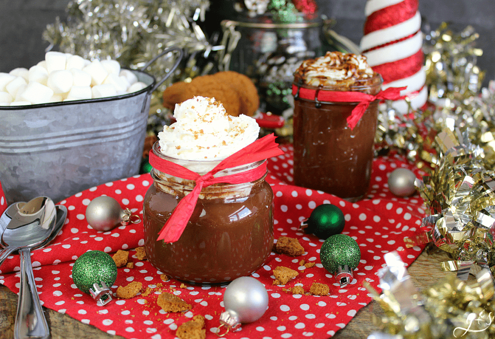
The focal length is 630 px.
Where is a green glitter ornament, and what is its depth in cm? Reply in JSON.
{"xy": [95, 275], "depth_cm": 36.9}
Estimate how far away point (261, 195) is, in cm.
39.1
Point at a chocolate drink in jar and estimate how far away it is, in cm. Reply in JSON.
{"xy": [217, 204], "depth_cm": 37.4}
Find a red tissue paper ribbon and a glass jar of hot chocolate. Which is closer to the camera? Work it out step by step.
Red tissue paper ribbon: pixel (208, 180), depth ≈ 36.3 cm
Glass jar of hot chocolate: pixel (330, 126), depth ≈ 49.4 cm
Depths: 36.3 < 49.4
Closer: red tissue paper ribbon
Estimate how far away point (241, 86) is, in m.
0.581
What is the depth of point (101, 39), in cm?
63.5
